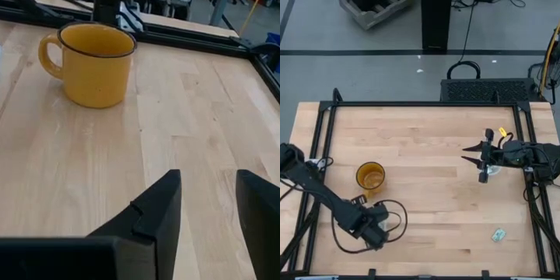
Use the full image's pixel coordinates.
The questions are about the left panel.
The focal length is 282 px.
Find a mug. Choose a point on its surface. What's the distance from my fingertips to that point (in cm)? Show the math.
Where the fingertips would meet: at (207, 180), depth ≈ 10.9 cm
Mug: at (94, 62), depth ≈ 37.3 cm
Ahead = object depth - fingertip depth = 37.3 - 10.9 = 26.4 cm
Right of the fingertips ≈ -12.5 cm
Down from the fingertips ≈ -11.3 cm
Distance = sqrt(ahead^2 + right^2 + down^2) = sqrt(26.4^2 + (-12.5)^2 + (-11.3)^2) = 31.3 cm
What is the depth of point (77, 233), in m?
0.285
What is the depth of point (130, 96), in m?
0.480
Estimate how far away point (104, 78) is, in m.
0.396
